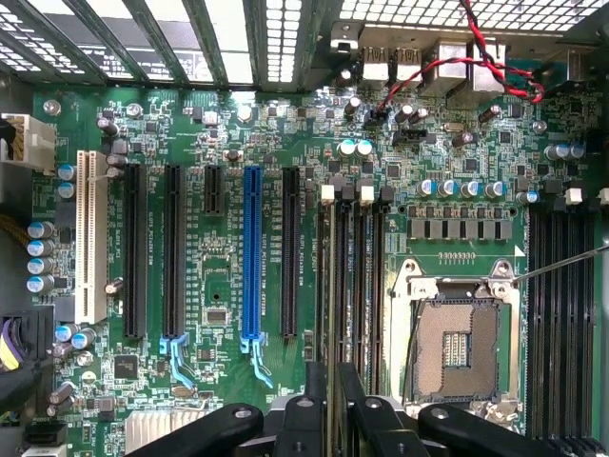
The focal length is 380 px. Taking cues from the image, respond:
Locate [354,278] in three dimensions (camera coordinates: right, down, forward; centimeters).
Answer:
(2.8, 2.5, 20.9)

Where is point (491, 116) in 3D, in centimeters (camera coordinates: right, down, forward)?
(10.6, -6.6, 21.0)

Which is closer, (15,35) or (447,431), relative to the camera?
(447,431)

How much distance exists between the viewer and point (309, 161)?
0.21 meters

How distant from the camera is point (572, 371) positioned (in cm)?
21.9

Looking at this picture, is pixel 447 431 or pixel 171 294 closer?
pixel 447 431

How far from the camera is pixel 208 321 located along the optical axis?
20.4 cm

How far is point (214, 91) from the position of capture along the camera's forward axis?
20.4cm

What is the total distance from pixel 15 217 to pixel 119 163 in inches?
2.32

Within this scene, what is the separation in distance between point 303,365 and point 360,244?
75 mm

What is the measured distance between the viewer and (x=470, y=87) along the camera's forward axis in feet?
0.62

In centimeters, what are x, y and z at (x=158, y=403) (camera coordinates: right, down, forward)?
(-7.9, 9.2, 20.2)

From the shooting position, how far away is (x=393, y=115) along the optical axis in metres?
0.21

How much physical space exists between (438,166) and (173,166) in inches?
5.76

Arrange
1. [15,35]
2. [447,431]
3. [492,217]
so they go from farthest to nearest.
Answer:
[492,217] → [15,35] → [447,431]

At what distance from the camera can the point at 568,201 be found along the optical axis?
20.3cm

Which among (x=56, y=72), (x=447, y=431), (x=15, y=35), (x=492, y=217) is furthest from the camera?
(x=492, y=217)

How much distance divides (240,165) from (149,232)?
61 millimetres

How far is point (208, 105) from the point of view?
8.05 inches

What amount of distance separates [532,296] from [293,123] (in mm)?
172

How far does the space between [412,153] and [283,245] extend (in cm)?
9.1

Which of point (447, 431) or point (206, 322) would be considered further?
point (206, 322)

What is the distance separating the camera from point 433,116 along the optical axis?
215 mm
